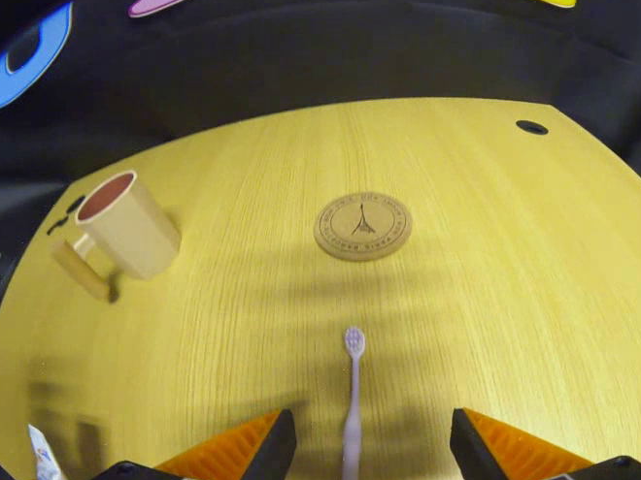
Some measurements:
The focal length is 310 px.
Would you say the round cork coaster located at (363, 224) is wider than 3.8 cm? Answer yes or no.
yes
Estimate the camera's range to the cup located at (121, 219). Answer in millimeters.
209 mm
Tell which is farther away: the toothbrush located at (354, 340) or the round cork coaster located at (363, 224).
the round cork coaster
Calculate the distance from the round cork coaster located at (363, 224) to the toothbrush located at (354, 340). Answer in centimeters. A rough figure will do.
13 cm
